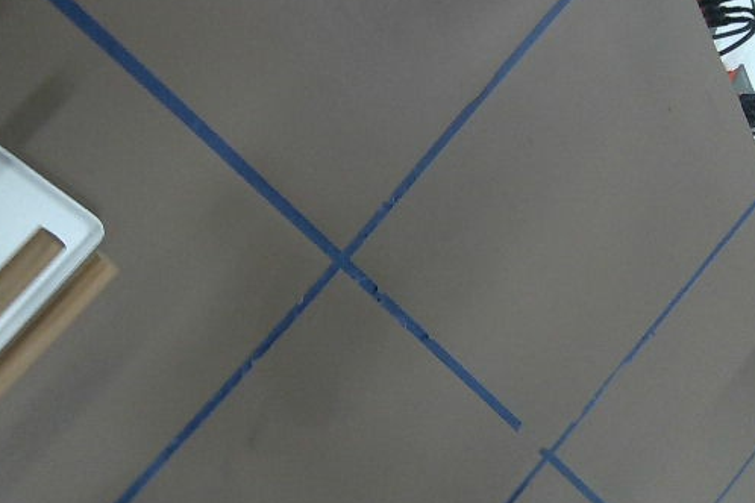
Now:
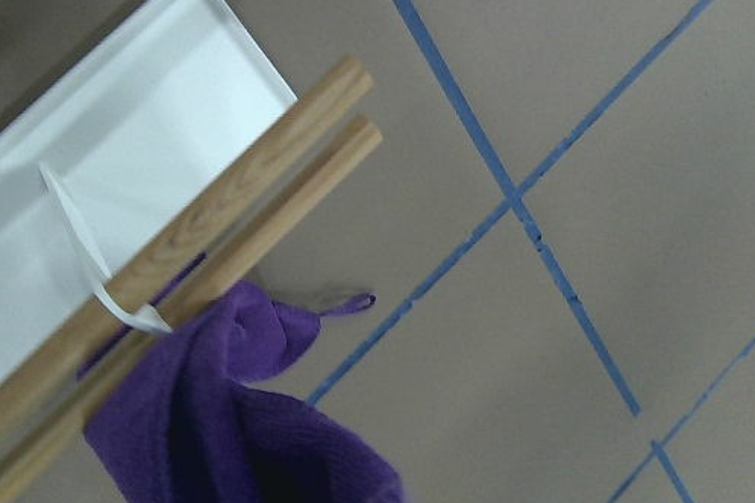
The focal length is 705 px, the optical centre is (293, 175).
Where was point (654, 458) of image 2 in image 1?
[545, 463]
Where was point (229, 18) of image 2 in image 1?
[13, 161]
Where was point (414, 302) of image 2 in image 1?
[257, 364]
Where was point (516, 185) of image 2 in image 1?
[341, 249]
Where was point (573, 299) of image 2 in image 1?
[425, 337]
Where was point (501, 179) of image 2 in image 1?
[324, 246]
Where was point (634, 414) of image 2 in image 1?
[515, 429]
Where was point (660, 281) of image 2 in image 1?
[516, 308]
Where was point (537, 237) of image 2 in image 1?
[373, 289]
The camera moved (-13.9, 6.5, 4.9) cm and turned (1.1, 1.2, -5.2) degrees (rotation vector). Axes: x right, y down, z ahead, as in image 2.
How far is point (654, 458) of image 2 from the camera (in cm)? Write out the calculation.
Match in image 1: (545, 463)
Lens distortion: small
Without the rotation = (545, 463) rotated by (-1.1, -1.2, 5.2) degrees = (503, 498)
Shift in x = 503 - 654 = -151 px
Pixels from centre = 503 - 293 = 210 px
Depth = (focal length * move right - pixels from centre * move ahead) / shift = (705 * (-13.9) - 210 * 4.9) / (-151) = (-9799.5 - 1029) / (-151) = -10828.5 / (-151) = 71.7 cm
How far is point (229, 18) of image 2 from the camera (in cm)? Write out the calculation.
Match in image 1: (13, 161)
Lens distortion: small
Without the rotation = (13, 161) rotated by (-1.1, -1.2, 5.2) degrees = (-2, 148)
Shift in x = -2 - 229 = -231 px
Pixels from centre = -2 - 293 = -295 px
Depth = (focal length * move right - pixels from centre * move ahead) / shift = (705 * (-13.9) - (-295) * 4.9) / (-231) = (-9799.5 - (-1445.5)) / (-231) = -8354 / (-231) = 36.2 cm
